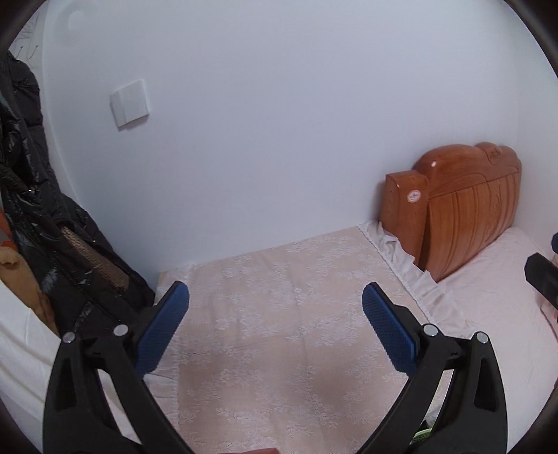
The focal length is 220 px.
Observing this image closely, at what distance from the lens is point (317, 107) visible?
451 mm

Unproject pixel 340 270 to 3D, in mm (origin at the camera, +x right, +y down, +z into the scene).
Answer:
(174, 113, 544)

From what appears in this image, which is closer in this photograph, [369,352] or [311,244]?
[369,352]

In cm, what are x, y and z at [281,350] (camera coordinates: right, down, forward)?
(1.4, 25.3, 39.2)

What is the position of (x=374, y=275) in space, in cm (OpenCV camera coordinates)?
(25.9, 12.4, 51.1)

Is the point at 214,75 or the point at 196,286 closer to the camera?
the point at 214,75

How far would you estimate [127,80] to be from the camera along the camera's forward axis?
30.8 centimetres

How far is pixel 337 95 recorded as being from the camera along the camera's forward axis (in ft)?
1.442

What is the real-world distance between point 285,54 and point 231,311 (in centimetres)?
61.2

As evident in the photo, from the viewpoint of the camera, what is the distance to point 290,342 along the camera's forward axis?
0.404 metres

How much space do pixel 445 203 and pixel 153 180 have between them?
0.891m

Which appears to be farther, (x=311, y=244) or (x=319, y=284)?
(x=311, y=244)

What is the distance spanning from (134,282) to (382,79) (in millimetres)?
808

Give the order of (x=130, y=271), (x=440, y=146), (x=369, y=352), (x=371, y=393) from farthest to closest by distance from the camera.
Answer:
(x=440, y=146), (x=130, y=271), (x=369, y=352), (x=371, y=393)

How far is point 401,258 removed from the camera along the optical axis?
0.523m

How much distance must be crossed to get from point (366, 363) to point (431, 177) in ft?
1.834

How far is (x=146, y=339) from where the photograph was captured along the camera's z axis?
6.4 centimetres

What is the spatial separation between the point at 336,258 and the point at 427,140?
0.513 metres

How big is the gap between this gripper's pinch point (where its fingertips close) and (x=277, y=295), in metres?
0.402

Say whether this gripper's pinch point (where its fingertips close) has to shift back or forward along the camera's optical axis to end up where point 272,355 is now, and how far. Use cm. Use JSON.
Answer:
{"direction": "forward", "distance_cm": 25.4}

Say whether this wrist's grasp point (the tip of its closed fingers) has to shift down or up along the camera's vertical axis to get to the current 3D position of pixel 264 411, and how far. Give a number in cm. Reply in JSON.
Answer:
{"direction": "down", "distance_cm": 29.9}

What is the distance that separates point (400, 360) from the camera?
0.207 feet

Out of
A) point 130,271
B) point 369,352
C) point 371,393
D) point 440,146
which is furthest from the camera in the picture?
point 440,146

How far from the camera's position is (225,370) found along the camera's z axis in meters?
0.363

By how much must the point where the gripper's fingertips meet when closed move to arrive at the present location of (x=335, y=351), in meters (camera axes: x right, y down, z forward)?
(0.123, 0.214, 0.239)

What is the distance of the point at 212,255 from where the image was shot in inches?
24.55

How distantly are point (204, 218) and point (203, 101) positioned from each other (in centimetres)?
29.9
